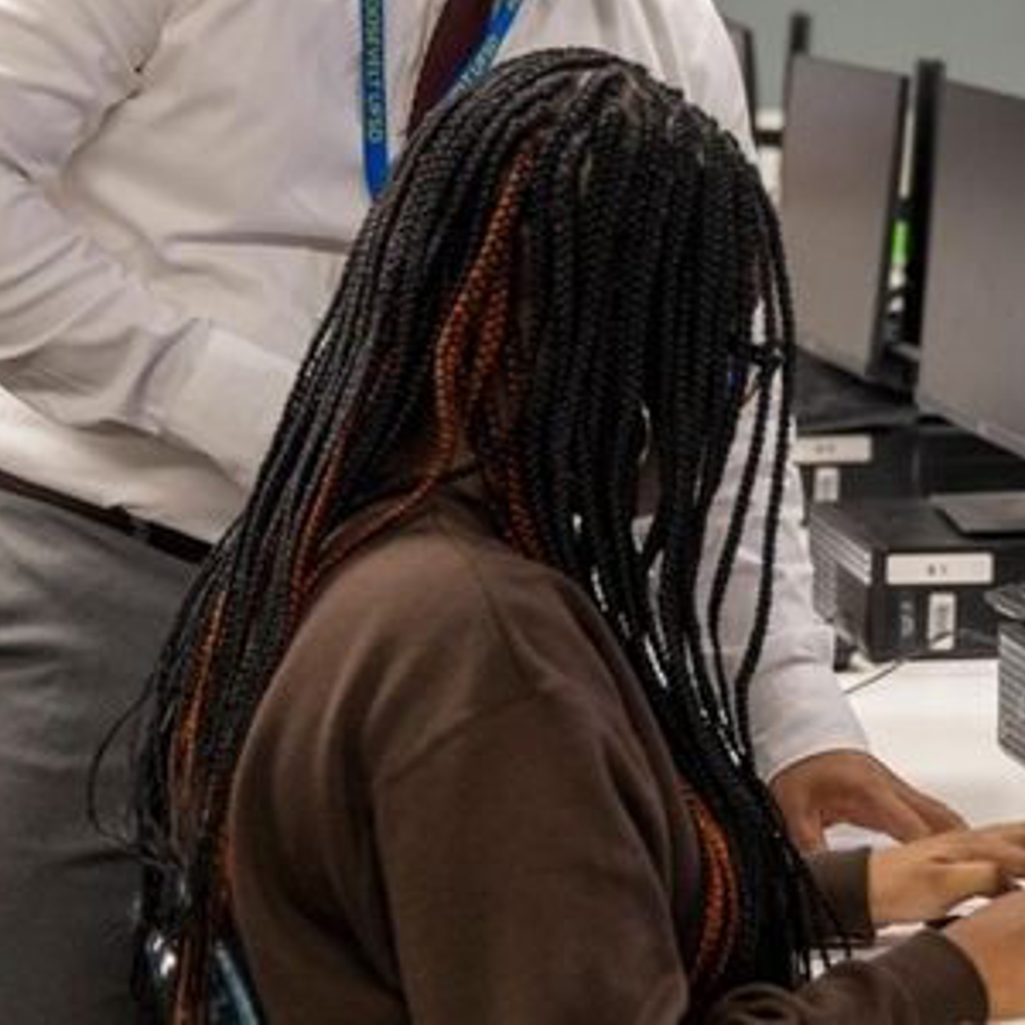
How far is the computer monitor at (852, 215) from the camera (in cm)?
400.4
